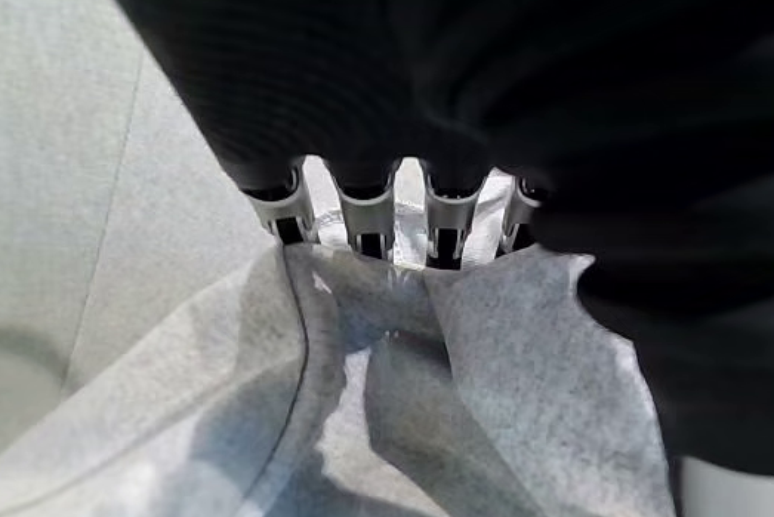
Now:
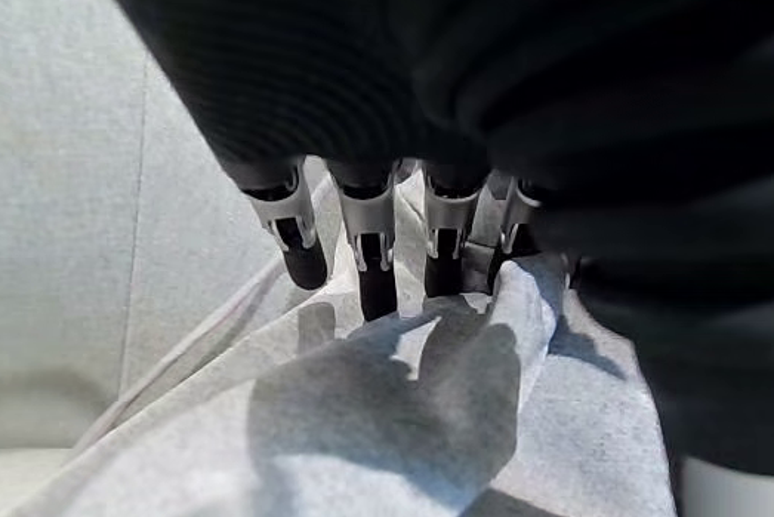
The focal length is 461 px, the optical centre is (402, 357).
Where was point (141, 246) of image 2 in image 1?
[82, 329]
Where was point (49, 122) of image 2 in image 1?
[11, 212]
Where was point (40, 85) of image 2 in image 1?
[8, 179]
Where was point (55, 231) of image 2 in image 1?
out of view
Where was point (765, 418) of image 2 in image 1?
on the gripper
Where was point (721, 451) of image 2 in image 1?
on the gripper
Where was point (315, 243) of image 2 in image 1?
on the gripper
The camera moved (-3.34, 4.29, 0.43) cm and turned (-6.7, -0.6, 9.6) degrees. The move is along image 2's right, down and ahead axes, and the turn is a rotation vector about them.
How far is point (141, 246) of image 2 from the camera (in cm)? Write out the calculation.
Match in image 1: (82, 329)
Lens distortion: small
Corrected for the turn = (82, 329) rotated by (6.7, 0.6, -9.6) degrees = (82, 329)
Disparity in y = 329 - 246 = 83 px
Pixels from centre = 329 - 357 = -28 px
Depth = (focal length * move down - pixels from centre * move ahead) / disparity = (461 * 4.29 - (-28) * 0.43) / 83 = (1977.69 - (-12.04)) / 83 = 1989.73 / 83 = 24.0 cm
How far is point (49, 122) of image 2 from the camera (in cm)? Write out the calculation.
Match in image 1: (11, 212)
Lens distortion: small
Corrected for the turn = (11, 212) rotated by (6.7, 0.6, -9.6) degrees = (-18, 222)
Disparity in y = 222 - 122 = 100 px
Pixels from centre = 222 - 357 = -135 px
Depth = (focal length * move down - pixels from centre * move ahead) / disparity = (461 * 4.29 - (-135) * 0.43) / 100 = (1977.69 - (-58.05)) / 100 = 2035.74 / 100 = 20.4 cm
